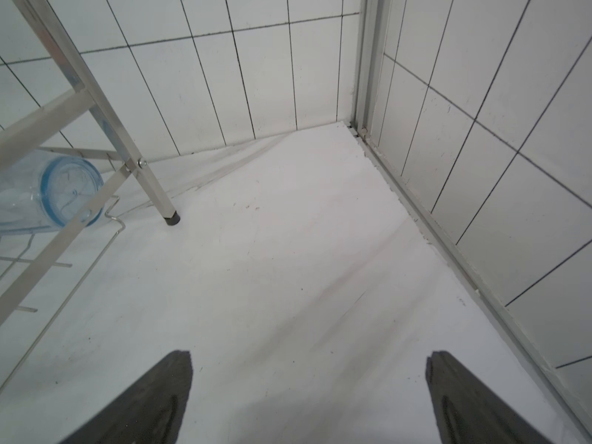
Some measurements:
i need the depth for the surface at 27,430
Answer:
About 0.198 m from the camera.
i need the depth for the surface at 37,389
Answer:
About 0.215 m from the camera.
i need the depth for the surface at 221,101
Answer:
About 0.397 m from the camera.
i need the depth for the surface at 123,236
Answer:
About 0.311 m from the camera.
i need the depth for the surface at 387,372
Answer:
About 0.194 m from the camera.
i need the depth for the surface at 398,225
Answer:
About 0.284 m from the camera.
